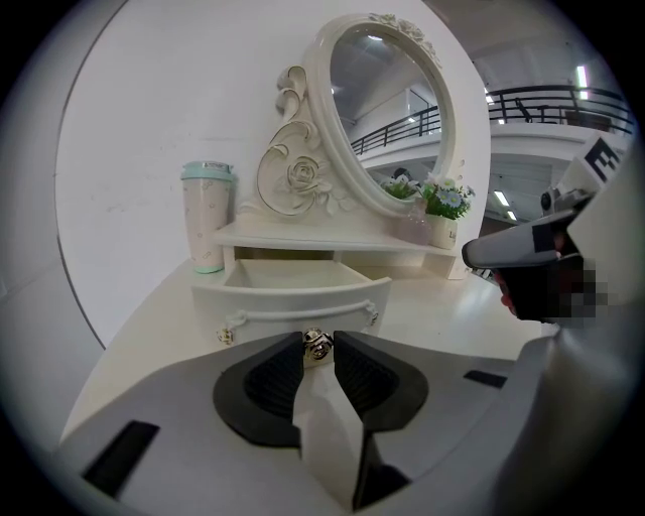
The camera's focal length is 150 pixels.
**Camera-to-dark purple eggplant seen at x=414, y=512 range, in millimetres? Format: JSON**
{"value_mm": null}

